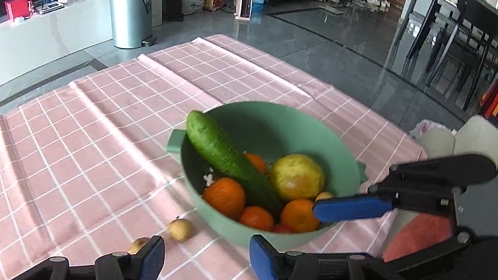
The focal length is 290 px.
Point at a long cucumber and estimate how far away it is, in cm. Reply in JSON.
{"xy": [228, 159], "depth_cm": 28.8}
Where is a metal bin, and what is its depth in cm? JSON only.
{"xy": [130, 13], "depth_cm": 137.0}
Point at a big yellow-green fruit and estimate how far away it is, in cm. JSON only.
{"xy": [298, 176], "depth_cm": 30.6}
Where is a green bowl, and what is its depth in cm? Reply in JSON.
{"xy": [321, 132], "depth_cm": 33.6}
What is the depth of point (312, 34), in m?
1.966
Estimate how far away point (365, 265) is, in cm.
8.9
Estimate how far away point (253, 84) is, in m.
0.538
